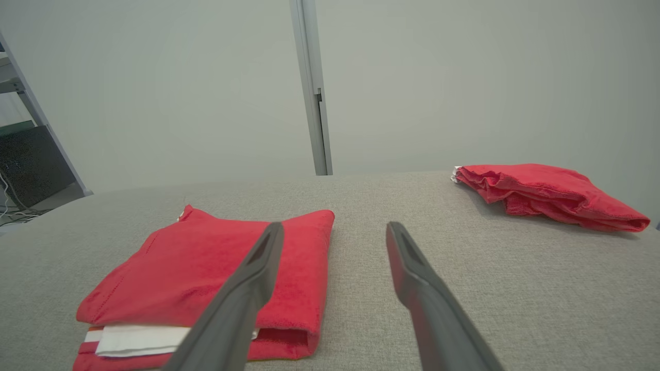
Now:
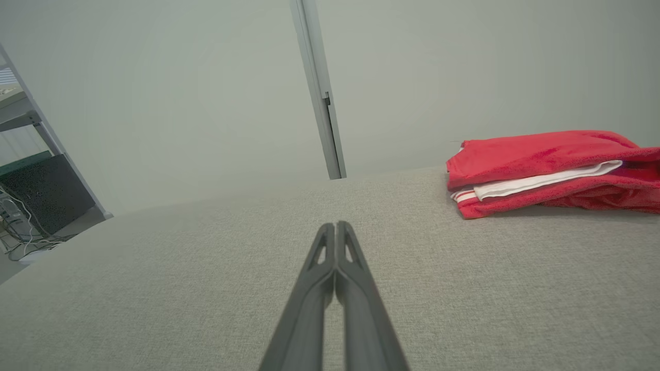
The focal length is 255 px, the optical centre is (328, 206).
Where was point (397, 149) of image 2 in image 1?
[384, 150]
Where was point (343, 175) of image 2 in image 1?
[329, 172]
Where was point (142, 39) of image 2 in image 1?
[136, 16]
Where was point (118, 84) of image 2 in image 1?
[108, 59]
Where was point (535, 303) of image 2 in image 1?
[482, 305]
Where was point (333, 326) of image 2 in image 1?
hidden
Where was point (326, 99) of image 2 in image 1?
[317, 95]
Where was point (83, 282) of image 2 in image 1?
[55, 257]
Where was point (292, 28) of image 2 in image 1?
[289, 20]
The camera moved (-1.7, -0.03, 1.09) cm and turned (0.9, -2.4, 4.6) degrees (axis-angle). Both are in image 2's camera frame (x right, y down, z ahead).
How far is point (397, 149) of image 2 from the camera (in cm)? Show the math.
In image 1: (384, 150)
Lens distortion: small
Corrected for the turn = (384, 150) rotated by (-0.9, 2.4, -4.6) degrees = (391, 149)
Parallax in x = 391 − 397 = -6 px, too small to triangulate
Estimated depth ≈ 73.0 cm
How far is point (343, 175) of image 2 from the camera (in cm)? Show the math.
In image 1: (329, 172)
Lens distortion: small
Corrected for the turn = (329, 172) rotated by (-0.9, 2.4, -4.6) degrees = (337, 176)
Parallax in x = 337 − 343 = -6 px, too small to triangulate
Estimated depth ≈ 80.1 cm
